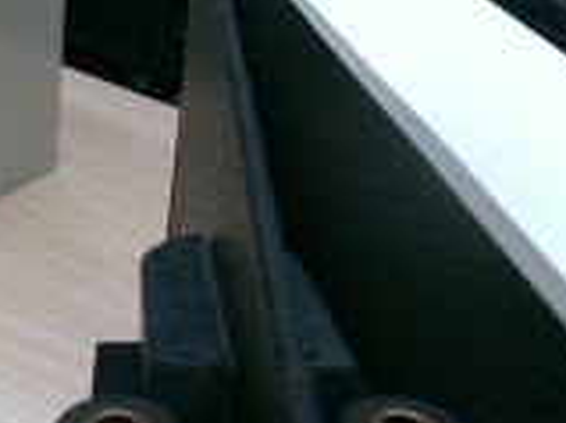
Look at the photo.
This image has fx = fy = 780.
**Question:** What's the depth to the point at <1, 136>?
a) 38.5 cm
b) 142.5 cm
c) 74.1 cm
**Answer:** a

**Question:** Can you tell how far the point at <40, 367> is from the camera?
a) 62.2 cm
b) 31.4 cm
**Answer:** b

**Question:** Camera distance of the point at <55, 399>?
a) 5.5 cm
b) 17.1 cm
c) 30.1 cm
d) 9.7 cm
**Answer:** c

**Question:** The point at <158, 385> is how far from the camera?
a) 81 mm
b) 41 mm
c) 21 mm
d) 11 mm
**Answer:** a

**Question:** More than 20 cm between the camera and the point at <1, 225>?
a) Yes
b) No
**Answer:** a

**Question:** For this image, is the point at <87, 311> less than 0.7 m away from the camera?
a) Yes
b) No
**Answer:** a

